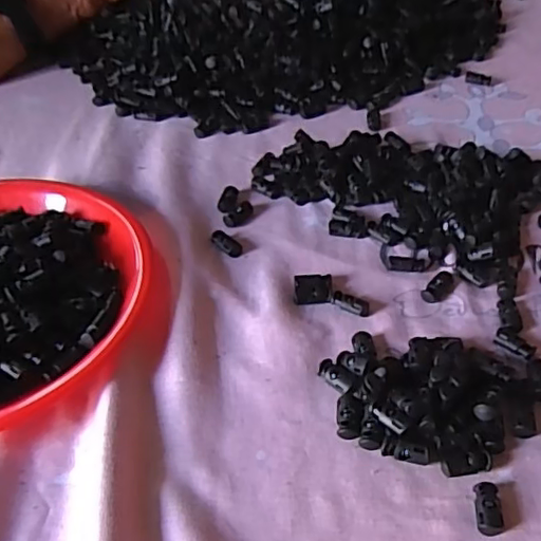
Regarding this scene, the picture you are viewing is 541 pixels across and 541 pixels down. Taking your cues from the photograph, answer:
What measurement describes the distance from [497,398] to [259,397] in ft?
0.476

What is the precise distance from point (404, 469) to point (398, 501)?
0.069 ft

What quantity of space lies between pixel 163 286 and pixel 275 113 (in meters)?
0.269

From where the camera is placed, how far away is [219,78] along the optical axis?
642mm

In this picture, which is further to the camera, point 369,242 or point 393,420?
point 369,242

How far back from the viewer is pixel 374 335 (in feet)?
1.342

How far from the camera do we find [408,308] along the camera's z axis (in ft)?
1.411

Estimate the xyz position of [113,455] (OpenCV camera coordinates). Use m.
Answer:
(-0.087, 0.104, 0.336)

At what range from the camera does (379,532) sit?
30.8 cm

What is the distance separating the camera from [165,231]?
48.4cm

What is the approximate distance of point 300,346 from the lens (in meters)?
0.404

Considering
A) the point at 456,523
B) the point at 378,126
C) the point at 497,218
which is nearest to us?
the point at 456,523

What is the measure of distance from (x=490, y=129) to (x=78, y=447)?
18.60 inches

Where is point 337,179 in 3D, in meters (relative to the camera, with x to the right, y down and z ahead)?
(0.057, -0.074, 0.523)

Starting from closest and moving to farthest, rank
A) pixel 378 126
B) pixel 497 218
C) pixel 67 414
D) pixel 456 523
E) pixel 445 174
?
pixel 456 523 < pixel 67 414 < pixel 497 218 < pixel 445 174 < pixel 378 126

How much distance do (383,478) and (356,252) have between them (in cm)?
19.5

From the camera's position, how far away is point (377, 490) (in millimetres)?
326

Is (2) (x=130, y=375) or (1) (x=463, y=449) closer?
(1) (x=463, y=449)

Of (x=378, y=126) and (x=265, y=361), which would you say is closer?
(x=265, y=361)

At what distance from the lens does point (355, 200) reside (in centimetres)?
51.9

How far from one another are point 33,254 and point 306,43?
36.9 cm

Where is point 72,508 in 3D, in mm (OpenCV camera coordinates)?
(-109, 132, 328)

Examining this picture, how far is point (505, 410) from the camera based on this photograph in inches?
13.90
